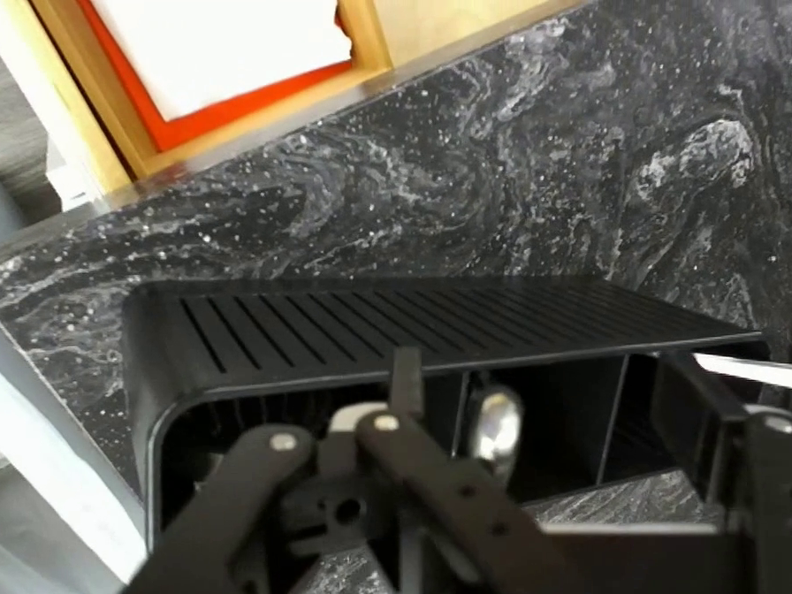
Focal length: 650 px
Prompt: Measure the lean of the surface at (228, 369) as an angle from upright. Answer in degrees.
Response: 2°

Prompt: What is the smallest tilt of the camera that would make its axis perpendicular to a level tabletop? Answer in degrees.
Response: 33°

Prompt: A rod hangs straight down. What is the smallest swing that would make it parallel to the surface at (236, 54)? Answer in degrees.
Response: 85°

